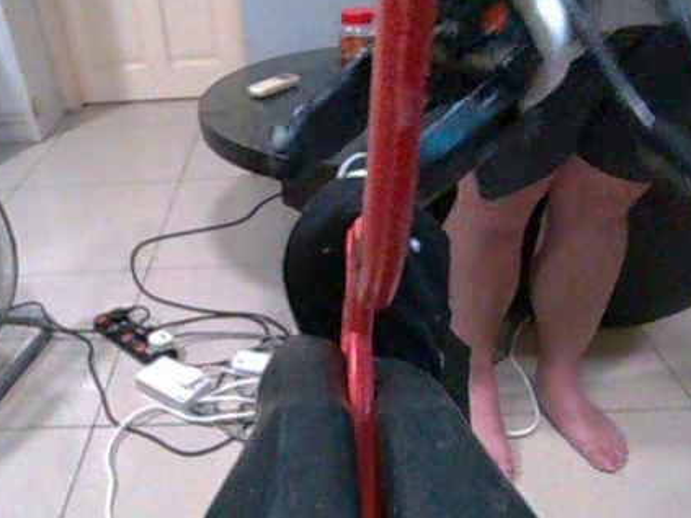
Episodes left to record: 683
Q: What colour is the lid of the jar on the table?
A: The lid of the jar is red.
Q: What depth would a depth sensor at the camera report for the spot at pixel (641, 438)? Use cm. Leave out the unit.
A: 114.1
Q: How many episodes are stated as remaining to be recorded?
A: 683 episodes
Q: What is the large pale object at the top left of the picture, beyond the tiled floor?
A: A door
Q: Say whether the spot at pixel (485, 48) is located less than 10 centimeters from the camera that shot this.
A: no
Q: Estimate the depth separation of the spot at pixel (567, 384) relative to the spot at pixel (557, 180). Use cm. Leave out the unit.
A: 17.5
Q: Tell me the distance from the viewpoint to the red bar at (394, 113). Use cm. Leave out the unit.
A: 6.5
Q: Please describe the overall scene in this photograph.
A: The photograph shows an indoor room with a pale tiled floor, a round dark table and a door in the background. A barefoot person stands on the right, while numerous cables and a power strip lie on the floor to the left. Dark gripper parts and a red elongated object occupy the centre of the foreground.
